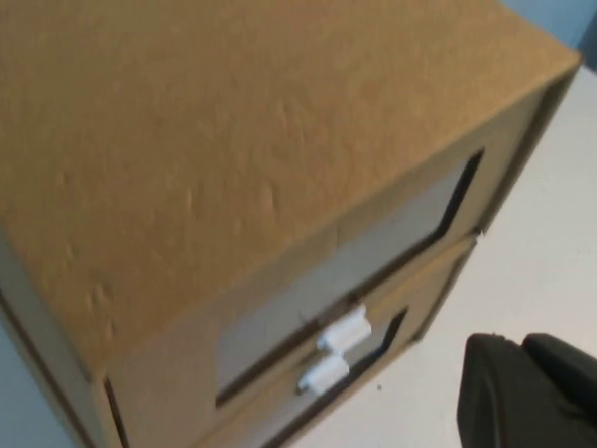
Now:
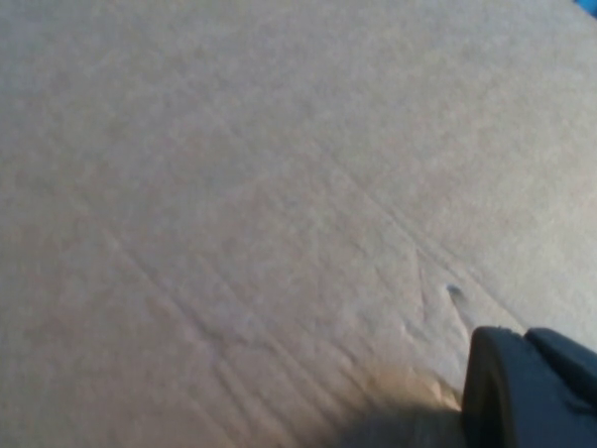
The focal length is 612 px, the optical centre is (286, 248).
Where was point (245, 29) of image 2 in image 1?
out of view
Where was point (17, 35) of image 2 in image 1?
out of view
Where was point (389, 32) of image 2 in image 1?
out of view
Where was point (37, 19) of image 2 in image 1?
out of view
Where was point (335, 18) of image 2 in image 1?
out of view
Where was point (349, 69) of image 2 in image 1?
out of view
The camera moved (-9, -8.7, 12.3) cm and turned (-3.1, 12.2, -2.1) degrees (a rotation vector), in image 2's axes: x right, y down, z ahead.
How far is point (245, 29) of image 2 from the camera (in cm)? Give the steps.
Same point in image 1: out of view, so can't triangulate
Depth by eye: about 12.0 cm
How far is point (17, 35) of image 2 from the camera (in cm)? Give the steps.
Same point in image 1: out of view, so can't triangulate
Depth by eye: about 10.1 cm
